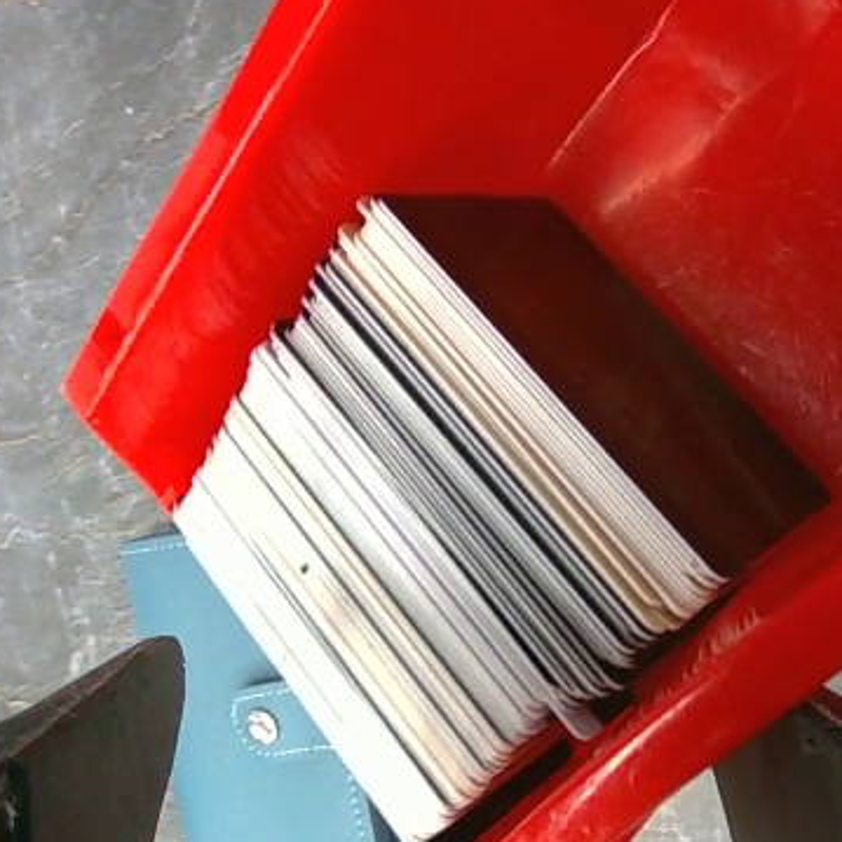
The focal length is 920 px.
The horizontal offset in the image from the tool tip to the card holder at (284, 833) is 0.042 m to the left.
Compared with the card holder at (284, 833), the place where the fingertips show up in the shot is higher.
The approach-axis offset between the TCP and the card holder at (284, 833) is 0.017 m.
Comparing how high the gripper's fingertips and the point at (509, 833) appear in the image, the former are higher.
